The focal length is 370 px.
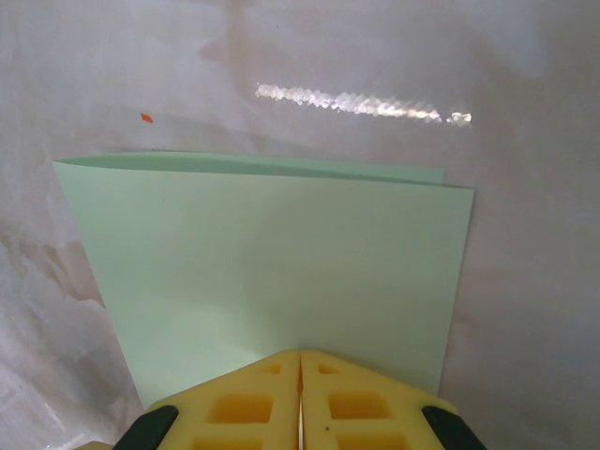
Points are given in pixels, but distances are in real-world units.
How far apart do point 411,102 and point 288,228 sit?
0.034m

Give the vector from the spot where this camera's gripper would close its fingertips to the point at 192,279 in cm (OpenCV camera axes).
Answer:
(-2.9, -2.2, 0.3)

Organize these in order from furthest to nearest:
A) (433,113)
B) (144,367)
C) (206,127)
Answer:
(144,367), (206,127), (433,113)

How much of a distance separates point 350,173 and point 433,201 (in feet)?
0.053

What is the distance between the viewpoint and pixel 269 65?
0.235 ft

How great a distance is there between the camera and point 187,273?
0.096m

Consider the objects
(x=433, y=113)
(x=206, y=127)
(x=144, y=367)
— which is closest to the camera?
(x=433, y=113)

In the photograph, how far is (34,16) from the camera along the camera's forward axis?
10.0 cm

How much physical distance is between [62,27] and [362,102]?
86 mm

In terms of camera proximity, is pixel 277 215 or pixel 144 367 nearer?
pixel 277 215

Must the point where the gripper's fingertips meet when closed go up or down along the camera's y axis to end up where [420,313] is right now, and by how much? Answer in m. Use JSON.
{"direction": "up", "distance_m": 0.019}

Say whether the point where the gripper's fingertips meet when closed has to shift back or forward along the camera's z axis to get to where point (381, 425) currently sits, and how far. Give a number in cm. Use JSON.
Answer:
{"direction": "back", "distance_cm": 3.5}

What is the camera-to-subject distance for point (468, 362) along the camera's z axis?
7.1 centimetres

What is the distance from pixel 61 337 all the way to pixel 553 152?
183 millimetres

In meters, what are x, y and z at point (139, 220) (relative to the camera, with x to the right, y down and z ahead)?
(-0.043, -0.002, 0.097)

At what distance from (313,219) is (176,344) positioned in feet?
0.208

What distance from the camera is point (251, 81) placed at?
74 millimetres

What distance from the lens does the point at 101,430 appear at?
0.166 meters

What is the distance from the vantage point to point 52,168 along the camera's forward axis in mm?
119

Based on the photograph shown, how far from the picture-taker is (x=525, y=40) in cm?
5.2

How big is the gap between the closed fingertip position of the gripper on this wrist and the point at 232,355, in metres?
0.020

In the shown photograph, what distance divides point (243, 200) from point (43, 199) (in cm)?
9.1

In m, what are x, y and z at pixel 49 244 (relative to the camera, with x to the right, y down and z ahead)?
(-0.093, 0.006, 0.136)

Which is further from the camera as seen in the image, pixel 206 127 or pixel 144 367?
pixel 144 367

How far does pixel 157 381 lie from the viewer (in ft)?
0.398

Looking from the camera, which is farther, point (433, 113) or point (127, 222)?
point (127, 222)

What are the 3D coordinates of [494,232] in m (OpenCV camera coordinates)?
(0.033, 0.001, 0.062)
